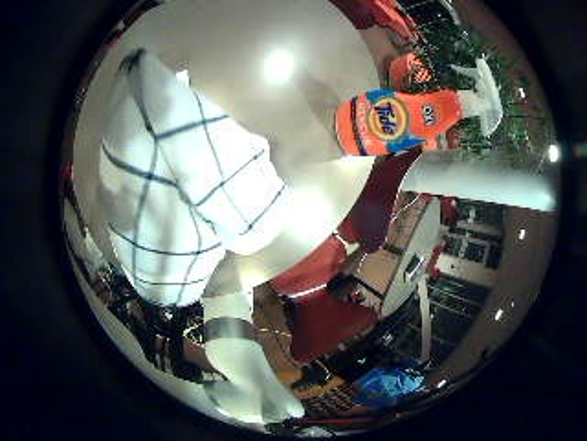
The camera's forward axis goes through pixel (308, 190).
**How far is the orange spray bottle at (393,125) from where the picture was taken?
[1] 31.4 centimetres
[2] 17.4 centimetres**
2

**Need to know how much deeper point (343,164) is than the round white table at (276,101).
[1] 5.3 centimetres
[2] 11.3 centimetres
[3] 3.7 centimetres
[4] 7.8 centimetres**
4

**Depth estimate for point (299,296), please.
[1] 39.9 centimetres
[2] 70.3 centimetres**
2

